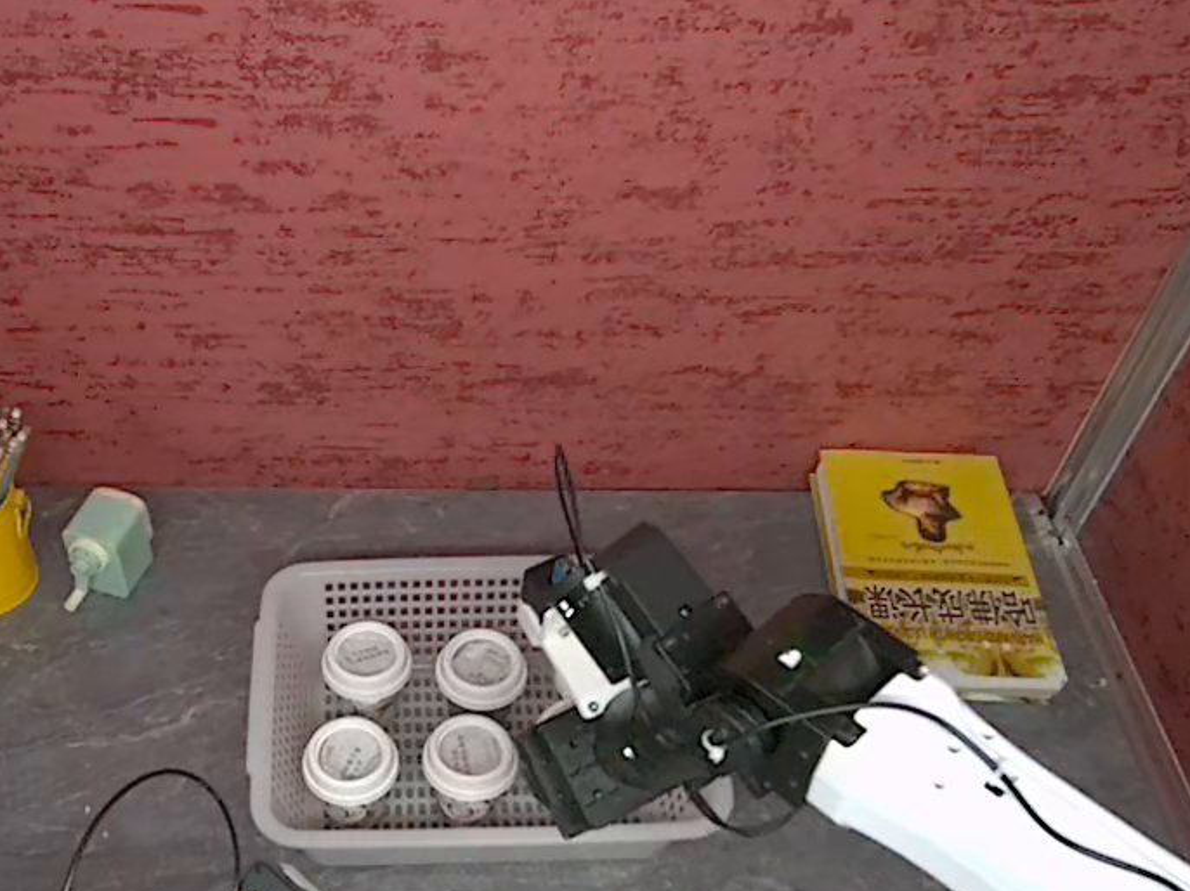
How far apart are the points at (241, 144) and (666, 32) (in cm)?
32.8
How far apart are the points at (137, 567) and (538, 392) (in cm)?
40.4
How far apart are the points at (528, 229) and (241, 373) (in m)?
0.295
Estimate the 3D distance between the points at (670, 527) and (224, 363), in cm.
45.2
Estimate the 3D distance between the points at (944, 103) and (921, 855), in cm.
68.2
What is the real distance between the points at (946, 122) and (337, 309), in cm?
50.8
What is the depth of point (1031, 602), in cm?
110.9
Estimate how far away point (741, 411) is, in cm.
119.7
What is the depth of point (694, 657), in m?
0.588
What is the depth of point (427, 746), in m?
0.954
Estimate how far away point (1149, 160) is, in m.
0.993
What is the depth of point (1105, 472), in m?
1.216
